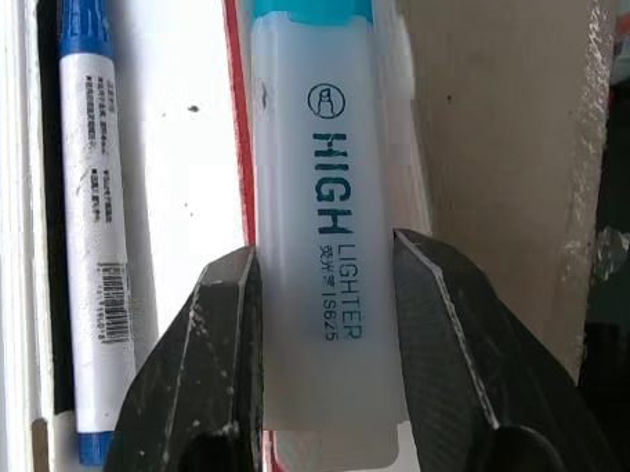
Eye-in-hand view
How much distance separates the camera from the thin blue pen located at (x=93, y=218)?
=> around 5.2 inches
Depth reading at pixel (x=55, y=249)?
=> around 5.1 inches
Along the viewing direction, how far away is pixel (x=328, y=140)?
=> around 4.1 inches
